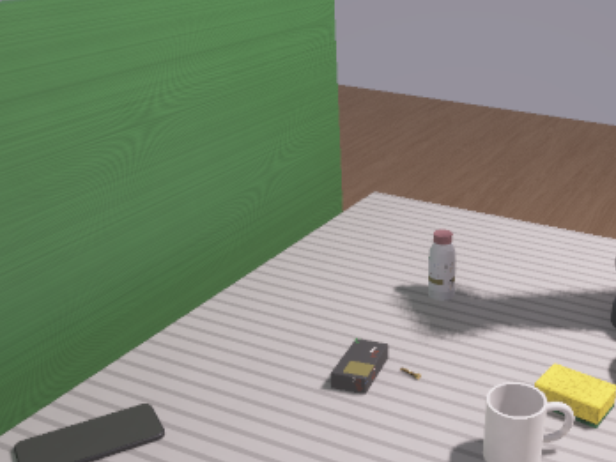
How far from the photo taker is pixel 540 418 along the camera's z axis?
788 millimetres

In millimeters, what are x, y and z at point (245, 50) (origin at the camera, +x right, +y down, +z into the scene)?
(-96, -295, 1343)

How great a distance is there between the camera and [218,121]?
1.317 m

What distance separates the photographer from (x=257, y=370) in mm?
1041

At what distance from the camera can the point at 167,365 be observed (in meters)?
1.068

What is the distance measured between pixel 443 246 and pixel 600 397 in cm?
36.7

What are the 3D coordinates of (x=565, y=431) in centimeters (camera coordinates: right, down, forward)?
(29.3, 23.0, 82.2)

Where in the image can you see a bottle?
(441, 266)

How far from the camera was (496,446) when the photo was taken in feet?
2.650

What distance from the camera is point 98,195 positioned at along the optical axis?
44.70 inches

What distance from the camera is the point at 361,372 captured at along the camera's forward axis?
0.974 meters

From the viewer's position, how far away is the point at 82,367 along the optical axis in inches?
45.74

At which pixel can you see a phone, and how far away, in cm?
(87, 441), 91.8 cm
